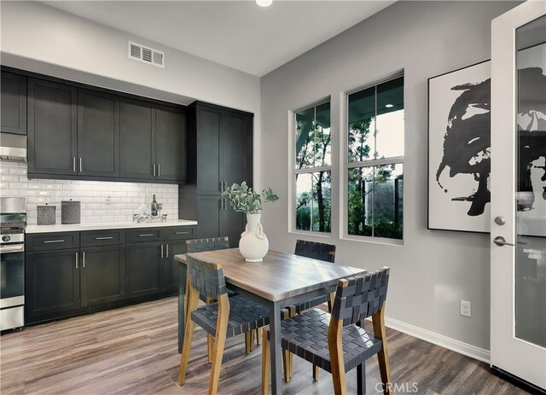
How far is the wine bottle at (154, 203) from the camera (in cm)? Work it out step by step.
Edge pixels: (153, 194), (154, 216)
Actual size ≈ 31.6 cm
Apparent size = √((154 − 153)² + (216 − 194)²) = 22 px
Focal length ≈ 300 px
Distance = focal length × actual size ÷ apparent size = 300 × 31.6 ÷ 22 = 430.9 cm
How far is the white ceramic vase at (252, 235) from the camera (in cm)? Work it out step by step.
Edge pixels: (253, 213), (253, 262)
Actual size ≈ 36.4 cm
Apparent size = 262 − 213 = 49 px
Distance = focal length × actual size ÷ apparent size = 300 × 36.4 ÷ 49 = 222.9 cm
